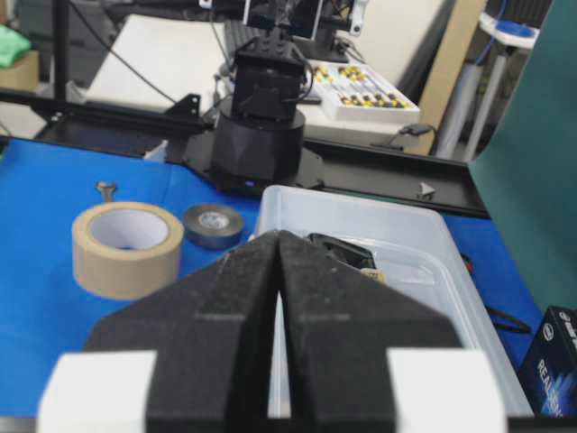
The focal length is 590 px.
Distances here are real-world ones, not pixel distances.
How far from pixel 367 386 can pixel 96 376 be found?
3.5cm

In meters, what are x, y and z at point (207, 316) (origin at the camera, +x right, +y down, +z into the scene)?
(-0.012, 0.014, 0.091)

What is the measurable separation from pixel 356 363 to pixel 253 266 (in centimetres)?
4.5

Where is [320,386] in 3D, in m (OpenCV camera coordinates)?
(0.005, 0.021, 0.076)

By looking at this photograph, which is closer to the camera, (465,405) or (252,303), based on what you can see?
(465,405)

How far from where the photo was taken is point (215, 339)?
82mm

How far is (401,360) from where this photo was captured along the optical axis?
78 millimetres

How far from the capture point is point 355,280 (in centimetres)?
10.9

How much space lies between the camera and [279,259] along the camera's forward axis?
143 millimetres

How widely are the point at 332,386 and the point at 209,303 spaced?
0.091 feet

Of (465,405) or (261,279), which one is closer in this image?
(465,405)

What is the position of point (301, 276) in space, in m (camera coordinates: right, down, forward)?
(0.003, 0.010, 0.112)

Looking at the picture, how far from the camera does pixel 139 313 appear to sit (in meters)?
0.090

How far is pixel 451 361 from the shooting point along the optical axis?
0.077 meters

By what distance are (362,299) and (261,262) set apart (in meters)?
0.030

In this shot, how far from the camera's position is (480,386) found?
0.073 meters

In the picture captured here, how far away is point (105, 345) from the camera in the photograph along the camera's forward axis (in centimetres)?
7.9

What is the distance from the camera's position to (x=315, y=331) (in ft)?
0.277
